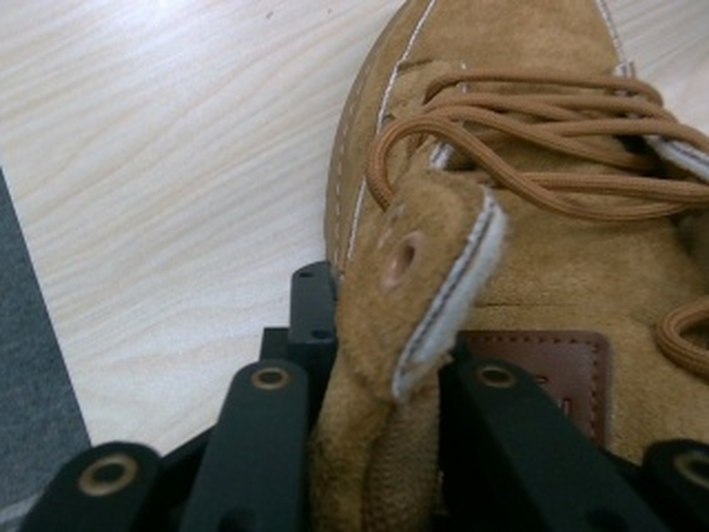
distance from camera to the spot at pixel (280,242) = 215 mm.
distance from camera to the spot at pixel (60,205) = 217 mm.
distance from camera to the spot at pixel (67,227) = 214 mm.
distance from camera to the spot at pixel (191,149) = 228 mm.
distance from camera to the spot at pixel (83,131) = 229 mm.
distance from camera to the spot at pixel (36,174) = 221 mm.
